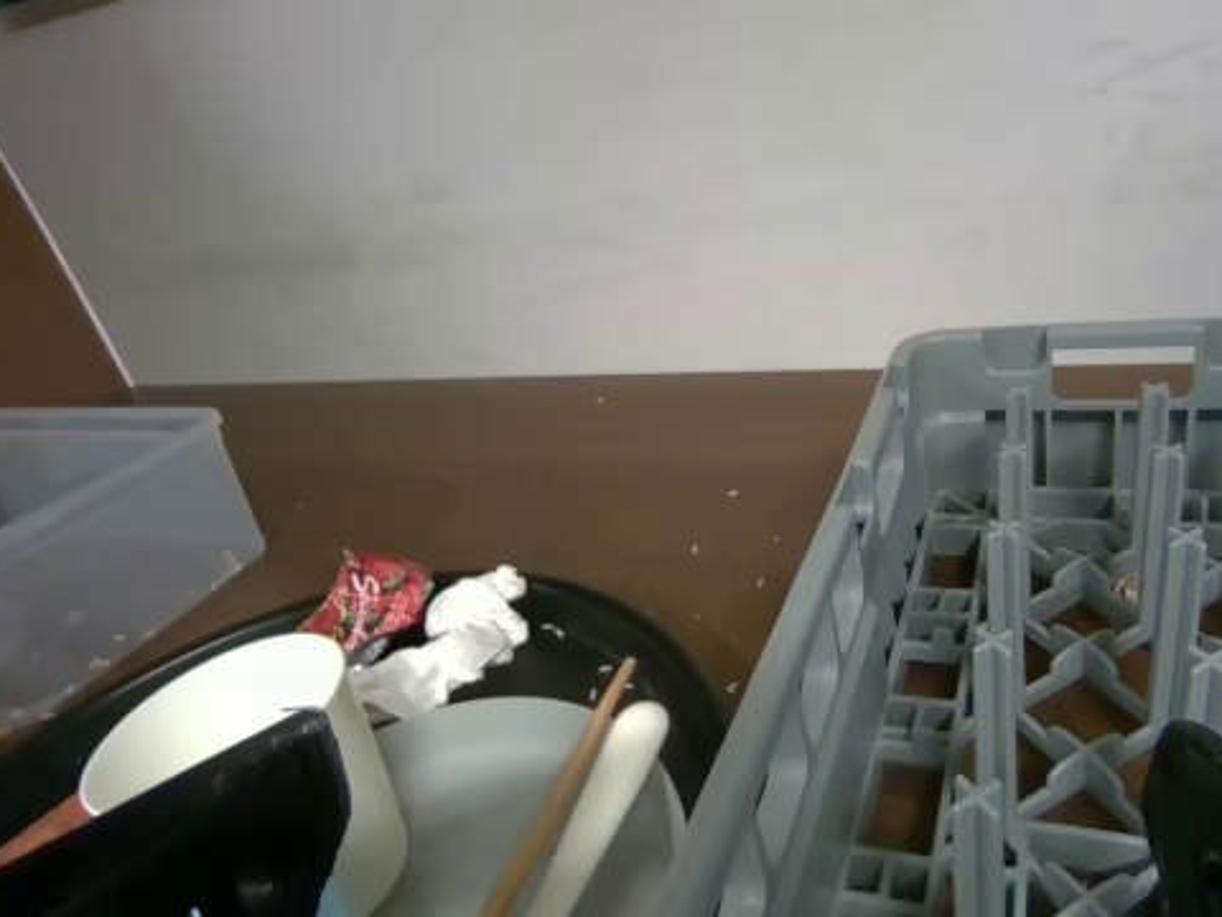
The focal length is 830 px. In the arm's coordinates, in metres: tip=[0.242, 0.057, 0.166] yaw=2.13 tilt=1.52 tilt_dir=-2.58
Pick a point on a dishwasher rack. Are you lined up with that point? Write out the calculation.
Dishwasher rack: pixel (843, 640)
Where the gripper would land if it went straight down: below the picture
Offset right in the picture: about 0.017 m
Offset up in the picture: about 0.143 m
Picture right, in the arm's axes = (cos(yaw), sin(yaw)) = (cos(2.13), sin(2.13)) = (-0.531, 0.848)
Picture up, in the arm's axes = (-sin(yaw), cos(yaw)) = (-0.848, -0.531)
Move = offset right * picture right + offset up * picture up = 0.017 * (-0.531, 0.848) + 0.143 * (-0.848, -0.531) = (-0.130, -0.062) m
Target = tip + move = (0.242, 0.057) + (-0.130, -0.062) = (0.112, -0.005) m
Distance to move = sqrt((-0.130)^2 + (-0.062)^2) = 0.144 m
Lined up (within 0.02 m)? 0.144 >= 0.02, so no
